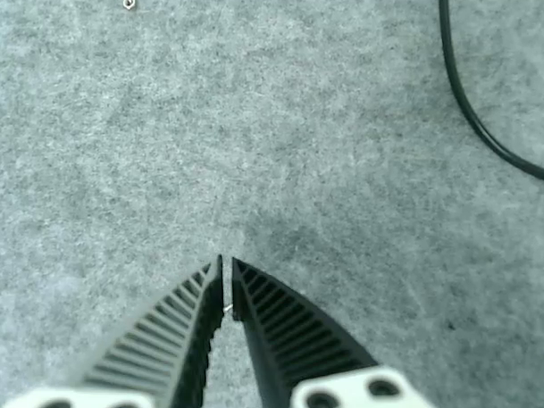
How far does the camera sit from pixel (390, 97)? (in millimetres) around 171 mm
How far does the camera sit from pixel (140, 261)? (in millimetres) around 177 mm
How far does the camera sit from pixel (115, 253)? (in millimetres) around 178 mm
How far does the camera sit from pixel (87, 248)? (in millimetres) around 179 mm
